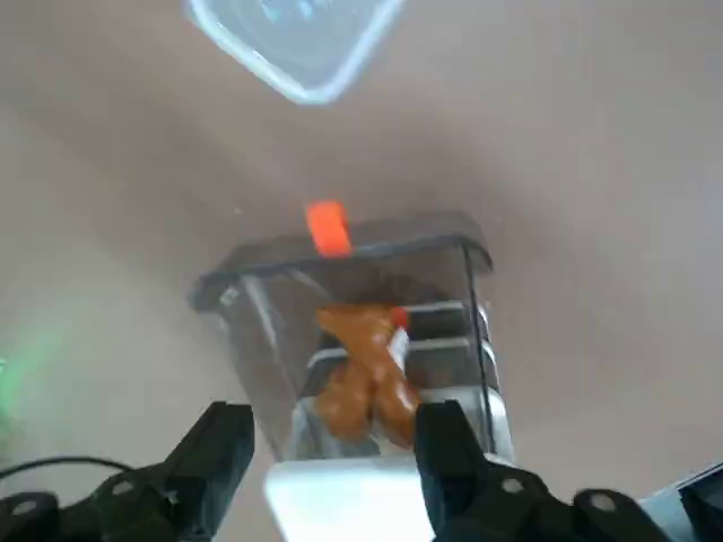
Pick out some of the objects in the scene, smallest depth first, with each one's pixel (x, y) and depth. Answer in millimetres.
- clear plastic container: [310, 51], 272 mm
- orange clip: [327, 220], 323 mm
- clear plastic container: [267, 298], 363 mm

